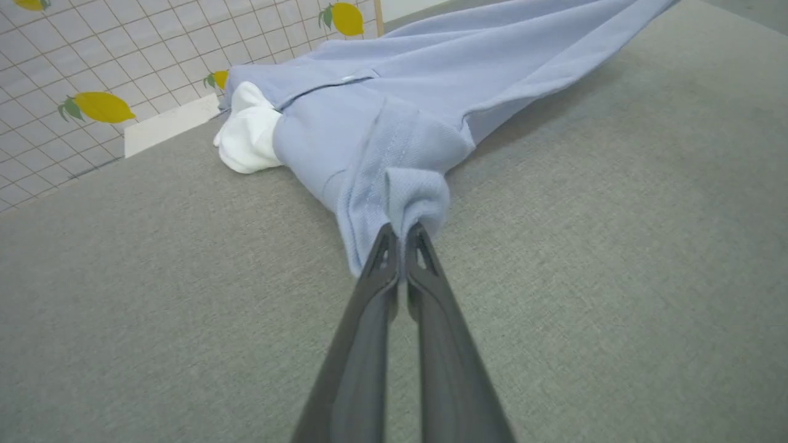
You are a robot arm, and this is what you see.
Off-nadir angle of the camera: 32°
